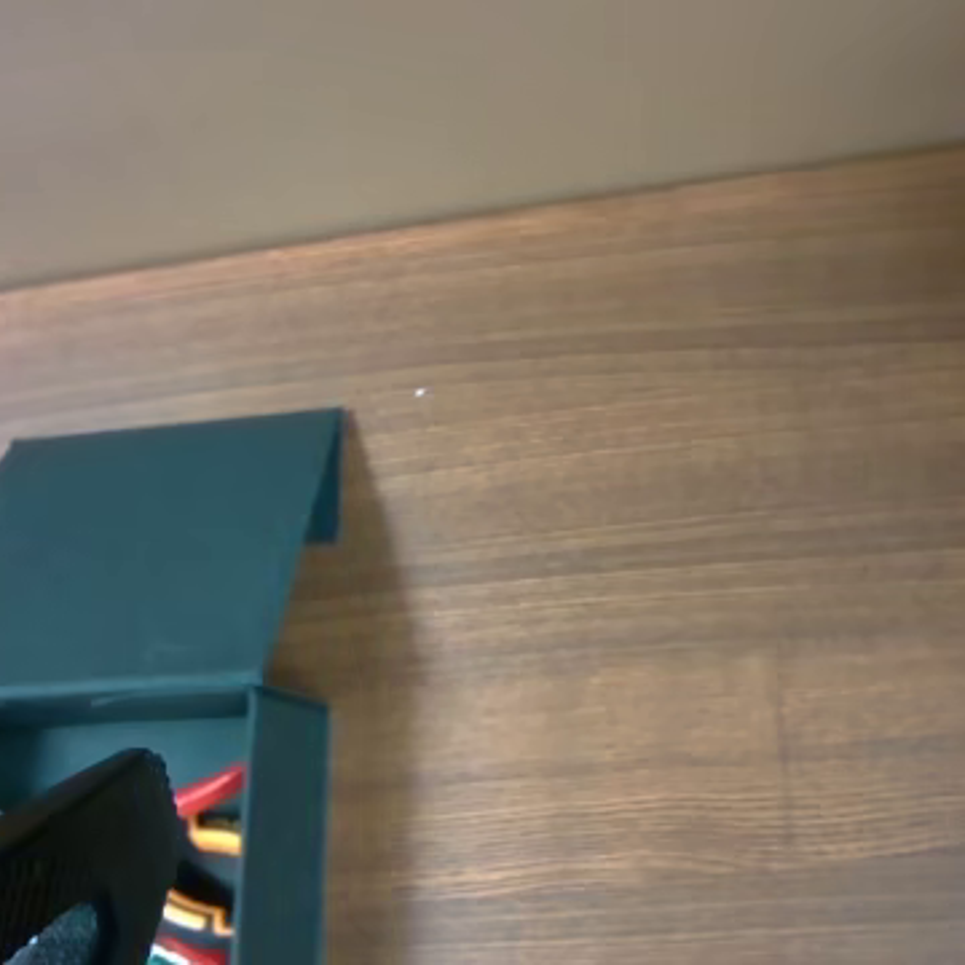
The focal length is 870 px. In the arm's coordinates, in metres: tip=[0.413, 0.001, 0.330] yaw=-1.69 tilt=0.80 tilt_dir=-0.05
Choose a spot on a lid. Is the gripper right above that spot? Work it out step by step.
Lid: at (103, 591)
Where the gripper would land: (644, 810)
Offset right in the image ~ -0.257 m
Offset up in the image ~ 0.095 m
Image right, in the arm's axes = (cos(yaw), sin(yaw)) = (cos(-1.69), sin(-1.69)) = (-0.119, -0.993)
Image up, in the arm's axes = (-sin(yaw), cos(yaw)) = (0.993, -0.119)
Move = offset right * image right + offset up * image up = -0.257 * (-0.119, -0.993) + 0.095 * (0.993, -0.119) = (0.125, 0.244) m
Target = tip + move = (0.413, 0.001) + (0.125, 0.244) = (0.538, 0.245) m
Distance to move = sqrt(0.125**2 + 0.244**2) = 0.274 m
Lined up (within 0.02 m)? 0.274 >= 0.02, so no
